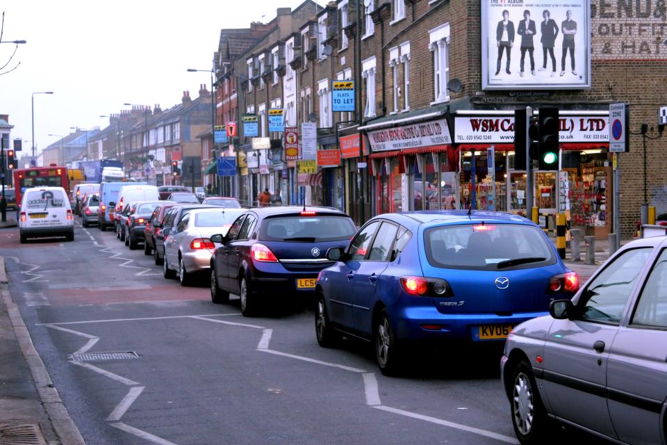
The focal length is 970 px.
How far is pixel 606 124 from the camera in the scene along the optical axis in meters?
29.0

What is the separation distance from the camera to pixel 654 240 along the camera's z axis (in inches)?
220

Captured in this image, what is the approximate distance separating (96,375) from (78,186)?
187 ft

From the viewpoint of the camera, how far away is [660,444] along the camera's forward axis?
5031 mm

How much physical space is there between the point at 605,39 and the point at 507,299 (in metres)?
21.6

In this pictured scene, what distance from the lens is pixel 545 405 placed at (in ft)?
21.3

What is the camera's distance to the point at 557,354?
246 inches

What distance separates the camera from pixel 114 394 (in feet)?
29.4

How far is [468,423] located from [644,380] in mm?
2545

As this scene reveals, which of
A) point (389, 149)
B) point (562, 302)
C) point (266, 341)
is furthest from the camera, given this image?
point (389, 149)

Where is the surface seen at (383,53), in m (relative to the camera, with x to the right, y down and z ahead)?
(1.95, -6.54, 37.41)

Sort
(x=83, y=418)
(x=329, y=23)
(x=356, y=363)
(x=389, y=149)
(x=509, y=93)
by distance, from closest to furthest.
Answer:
(x=83, y=418) → (x=356, y=363) → (x=509, y=93) → (x=389, y=149) → (x=329, y=23)

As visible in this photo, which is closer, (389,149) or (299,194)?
(389,149)

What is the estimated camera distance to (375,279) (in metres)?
9.71

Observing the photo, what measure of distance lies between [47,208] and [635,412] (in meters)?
32.6

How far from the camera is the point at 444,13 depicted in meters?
30.2

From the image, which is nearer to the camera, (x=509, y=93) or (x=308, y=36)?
(x=509, y=93)

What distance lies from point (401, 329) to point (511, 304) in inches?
41.6

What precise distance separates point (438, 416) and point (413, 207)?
1077 inches

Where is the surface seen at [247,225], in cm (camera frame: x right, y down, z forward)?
(-136, 5, 1530)

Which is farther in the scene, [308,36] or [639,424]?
[308,36]

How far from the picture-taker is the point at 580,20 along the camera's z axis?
1115 inches

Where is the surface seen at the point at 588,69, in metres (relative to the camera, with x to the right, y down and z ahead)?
(7.51, -4.48, 28.47)
